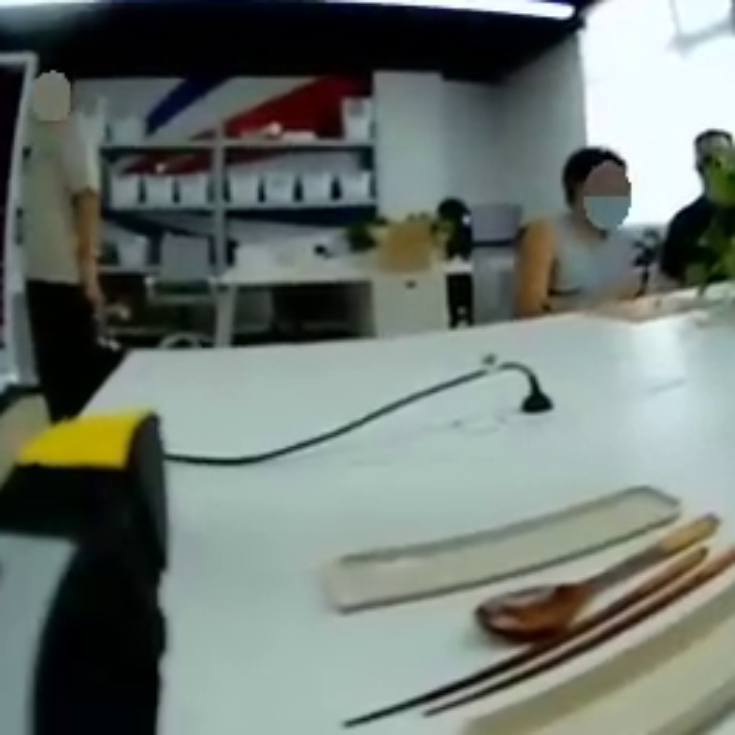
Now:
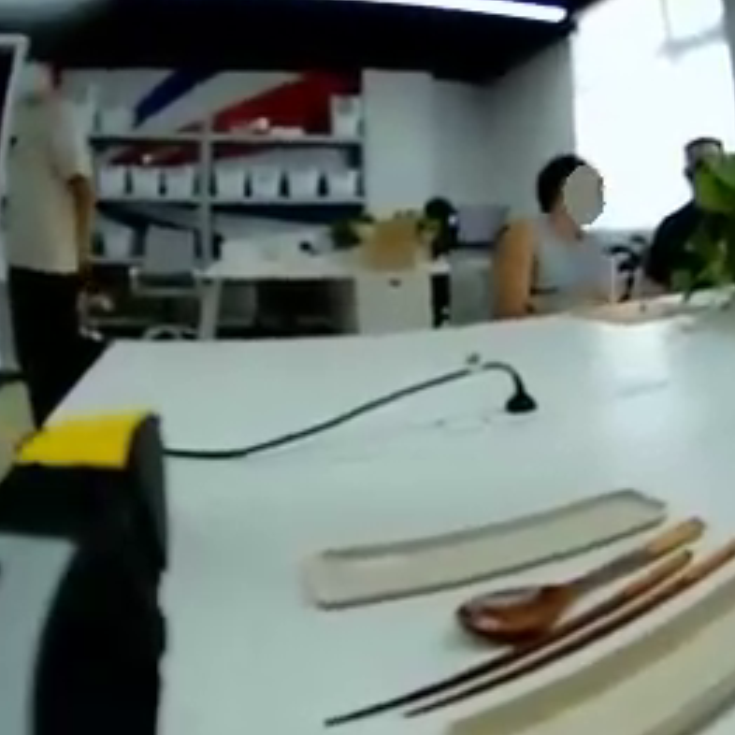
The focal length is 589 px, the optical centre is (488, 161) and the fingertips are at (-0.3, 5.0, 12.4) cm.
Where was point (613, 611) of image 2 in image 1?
[630, 608]
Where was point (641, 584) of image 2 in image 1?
[656, 581]
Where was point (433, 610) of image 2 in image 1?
[450, 610]
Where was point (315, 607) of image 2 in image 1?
[334, 612]
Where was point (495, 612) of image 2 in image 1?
[512, 612]
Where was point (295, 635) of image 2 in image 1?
[312, 639]
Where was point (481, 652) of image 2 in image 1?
[498, 651]
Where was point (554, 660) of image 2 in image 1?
[570, 658]
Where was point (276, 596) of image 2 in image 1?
[293, 601]
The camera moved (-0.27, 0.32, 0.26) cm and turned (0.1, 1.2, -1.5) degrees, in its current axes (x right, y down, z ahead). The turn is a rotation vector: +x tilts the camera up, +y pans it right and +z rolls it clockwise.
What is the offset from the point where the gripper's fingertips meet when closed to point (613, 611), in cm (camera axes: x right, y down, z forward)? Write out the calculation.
Match in image 1: (630, 608)
Lens distortion: too large to triangulate
Depth by eye ≈ 24.1 cm
Right of the camera ≈ 6.7 cm
Down from the camera ≈ 24.1 cm
From the fingertips = (right, down, depth) − fingertips = (6.7, 24.1, 24.1) − (-0.3, 5.0, 12.4) = (7.0, 19.1, 11.7) cm
Would the fingertips close on that exact spot? no
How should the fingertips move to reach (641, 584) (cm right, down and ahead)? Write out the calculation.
Match in image 1: (656, 581)
Lens distortion: too large to triangulate
Depth by eye ≈ 25.8 cm
Right of the camera ≈ 8.5 cm
Down from the camera ≈ 23.7 cm
From the fingertips = (right, down, depth) − fingertips = (8.5, 23.7, 25.8) − (-0.3, 5.0, 12.4) = (8.8, 18.7, 13.4) cm
Would the fingertips close on that exact spot? no
